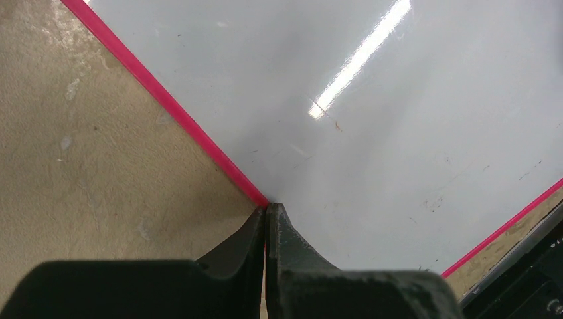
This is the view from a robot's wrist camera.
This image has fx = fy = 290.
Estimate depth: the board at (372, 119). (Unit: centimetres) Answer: 14.9
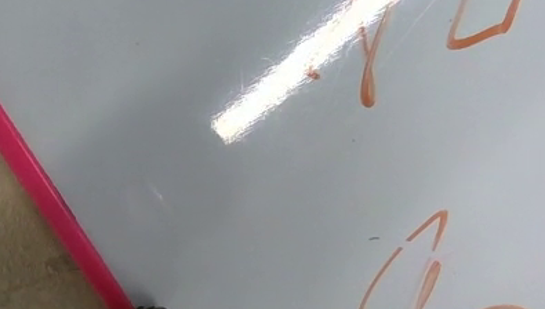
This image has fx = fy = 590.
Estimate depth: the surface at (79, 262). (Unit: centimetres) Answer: 13.3
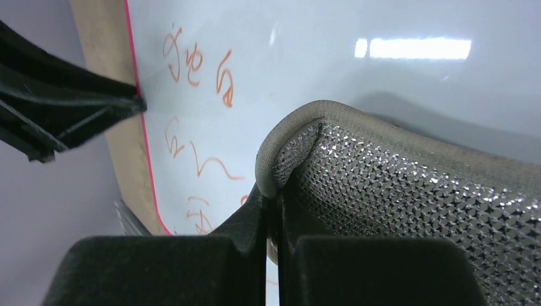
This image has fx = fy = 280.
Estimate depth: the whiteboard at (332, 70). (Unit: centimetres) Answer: 11.8
